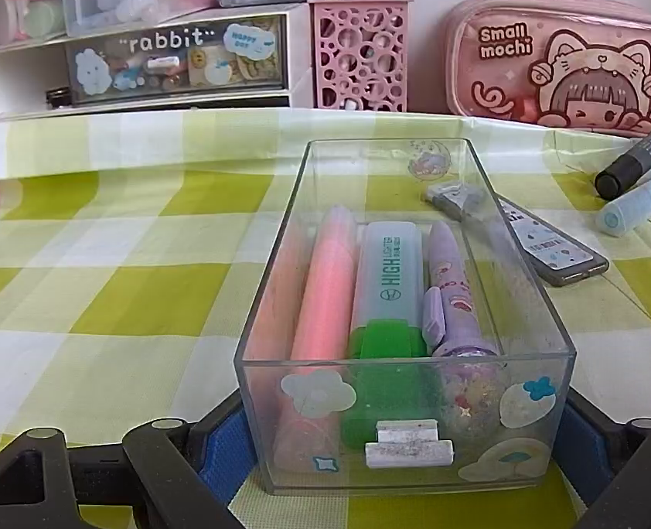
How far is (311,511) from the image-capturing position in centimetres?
13.2

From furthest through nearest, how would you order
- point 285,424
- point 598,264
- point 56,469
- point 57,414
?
point 598,264 → point 57,414 → point 285,424 → point 56,469

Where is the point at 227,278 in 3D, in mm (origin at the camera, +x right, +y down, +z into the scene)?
(-41, 6, 240)

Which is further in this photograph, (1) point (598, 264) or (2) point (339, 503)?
(1) point (598, 264)

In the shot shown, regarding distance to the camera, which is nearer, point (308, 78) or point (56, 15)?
point (56, 15)

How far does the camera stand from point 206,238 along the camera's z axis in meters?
0.276

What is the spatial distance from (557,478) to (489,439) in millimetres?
31

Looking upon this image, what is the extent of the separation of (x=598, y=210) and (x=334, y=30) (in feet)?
0.757

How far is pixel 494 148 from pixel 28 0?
1.038 ft

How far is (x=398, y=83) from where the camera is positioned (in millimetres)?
409

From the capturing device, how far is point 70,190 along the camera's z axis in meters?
0.346

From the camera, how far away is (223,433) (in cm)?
11.1

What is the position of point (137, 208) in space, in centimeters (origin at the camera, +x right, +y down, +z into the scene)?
(-10.8, -3.1, 31.7)

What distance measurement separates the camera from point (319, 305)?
185 mm

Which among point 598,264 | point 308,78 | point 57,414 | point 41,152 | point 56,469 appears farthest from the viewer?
point 308,78

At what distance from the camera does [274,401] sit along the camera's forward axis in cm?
11.4

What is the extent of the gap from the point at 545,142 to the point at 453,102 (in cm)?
8.0

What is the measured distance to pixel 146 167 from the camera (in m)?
0.331

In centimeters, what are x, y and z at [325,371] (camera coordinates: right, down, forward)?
(0.0, 2.0, 10.9)

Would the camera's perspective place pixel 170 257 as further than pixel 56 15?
No

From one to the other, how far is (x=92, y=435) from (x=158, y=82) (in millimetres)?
240

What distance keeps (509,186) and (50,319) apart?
245mm

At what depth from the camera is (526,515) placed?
124mm
